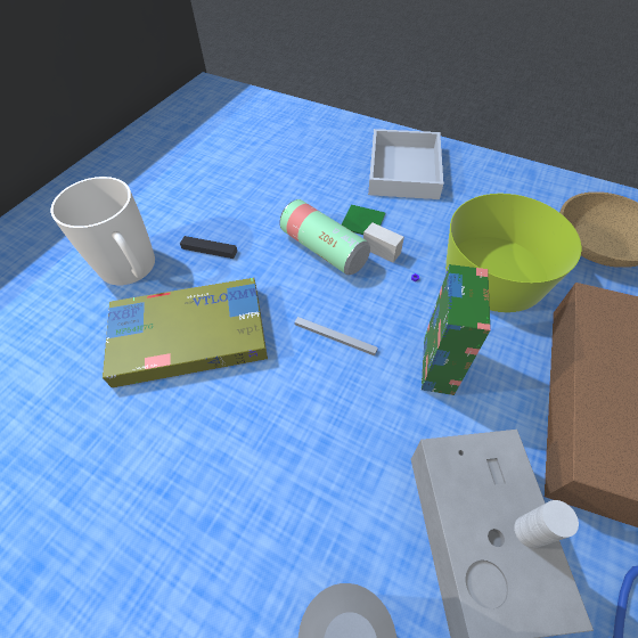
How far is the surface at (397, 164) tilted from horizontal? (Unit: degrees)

0°.

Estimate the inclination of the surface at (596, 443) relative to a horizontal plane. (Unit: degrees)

0°.

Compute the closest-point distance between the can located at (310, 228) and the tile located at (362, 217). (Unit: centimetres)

2.6 centimeters.

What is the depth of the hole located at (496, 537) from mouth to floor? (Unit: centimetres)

0.9 centimeters.

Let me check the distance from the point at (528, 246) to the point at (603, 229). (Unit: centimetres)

12.6 centimeters.

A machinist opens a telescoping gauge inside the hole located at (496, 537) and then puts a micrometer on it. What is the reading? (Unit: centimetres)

1.4 centimeters.

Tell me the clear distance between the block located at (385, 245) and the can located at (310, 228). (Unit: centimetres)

1.3 centimeters.

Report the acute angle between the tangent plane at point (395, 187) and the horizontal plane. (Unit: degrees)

89°.

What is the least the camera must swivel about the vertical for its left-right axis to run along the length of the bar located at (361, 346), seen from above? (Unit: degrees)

25°.

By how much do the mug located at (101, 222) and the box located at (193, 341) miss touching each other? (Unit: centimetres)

2.6 centimeters.

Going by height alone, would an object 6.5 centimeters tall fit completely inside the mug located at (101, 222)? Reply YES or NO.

YES.

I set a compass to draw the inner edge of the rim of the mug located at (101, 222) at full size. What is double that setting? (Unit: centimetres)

9.0 centimeters.

